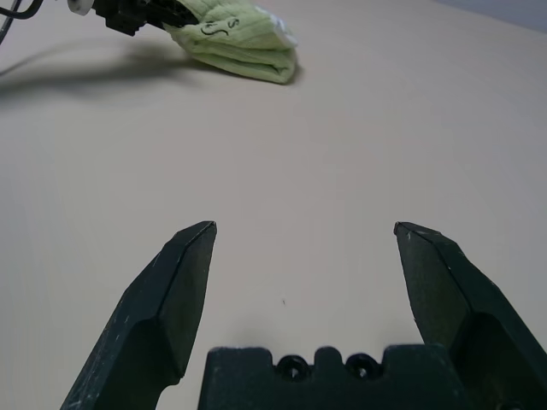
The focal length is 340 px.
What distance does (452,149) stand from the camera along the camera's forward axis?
0.322 m

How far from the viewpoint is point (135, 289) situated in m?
0.084

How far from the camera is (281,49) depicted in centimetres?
36.8

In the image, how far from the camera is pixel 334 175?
0.873 feet

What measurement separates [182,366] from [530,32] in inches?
40.52

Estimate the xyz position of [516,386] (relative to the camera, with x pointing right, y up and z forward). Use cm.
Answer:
(4.9, -3.6, 6.9)

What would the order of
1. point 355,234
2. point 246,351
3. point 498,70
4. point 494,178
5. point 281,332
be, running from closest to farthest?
point 246,351, point 281,332, point 355,234, point 494,178, point 498,70

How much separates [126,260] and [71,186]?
7.8 centimetres

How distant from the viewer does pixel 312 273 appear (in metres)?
0.195

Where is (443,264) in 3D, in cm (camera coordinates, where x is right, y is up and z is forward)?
(4.6, -1.5, 9.1)

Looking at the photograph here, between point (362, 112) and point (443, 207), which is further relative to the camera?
point (362, 112)

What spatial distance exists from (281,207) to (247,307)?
80 mm

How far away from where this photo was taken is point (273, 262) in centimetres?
19.8

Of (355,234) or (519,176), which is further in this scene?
(519,176)

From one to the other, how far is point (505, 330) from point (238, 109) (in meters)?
0.288

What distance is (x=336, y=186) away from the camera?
0.256 metres

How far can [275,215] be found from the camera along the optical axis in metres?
0.225

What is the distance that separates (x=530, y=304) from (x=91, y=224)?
0.872ft

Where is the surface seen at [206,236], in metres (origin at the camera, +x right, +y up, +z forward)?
(-0.022, -0.009, 0.114)

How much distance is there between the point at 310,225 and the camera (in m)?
0.223

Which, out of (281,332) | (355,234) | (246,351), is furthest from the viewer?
(355,234)

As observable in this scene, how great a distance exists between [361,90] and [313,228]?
246mm

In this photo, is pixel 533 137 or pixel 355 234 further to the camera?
pixel 533 137
